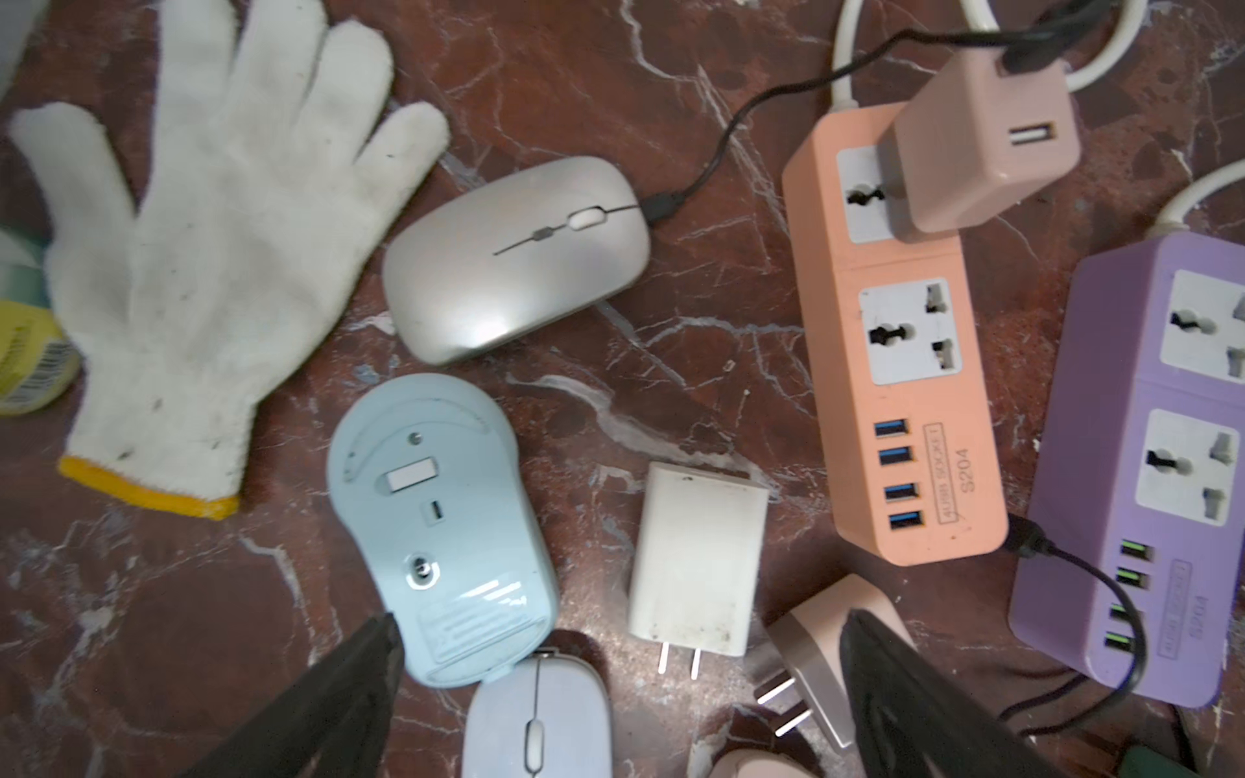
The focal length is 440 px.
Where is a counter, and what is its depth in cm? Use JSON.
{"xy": [708, 324], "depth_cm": 19.1}
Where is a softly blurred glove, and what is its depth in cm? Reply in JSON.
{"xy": [216, 269], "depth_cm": 18.1}
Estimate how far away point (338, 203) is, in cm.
18.7
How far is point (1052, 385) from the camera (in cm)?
18.9
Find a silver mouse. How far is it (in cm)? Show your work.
Position in the image: (515, 259)
Opposite edges: (389, 309), (635, 203)
Apparent size = sqrt((635 - 389)**2 + (309 - 203)**2) = 268 px
Physical size ~ 10.7 cm
Depth = focal length * physical size / apparent size = 440 * 10.7 / 268 = 17.6 cm
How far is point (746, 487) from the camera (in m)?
0.163
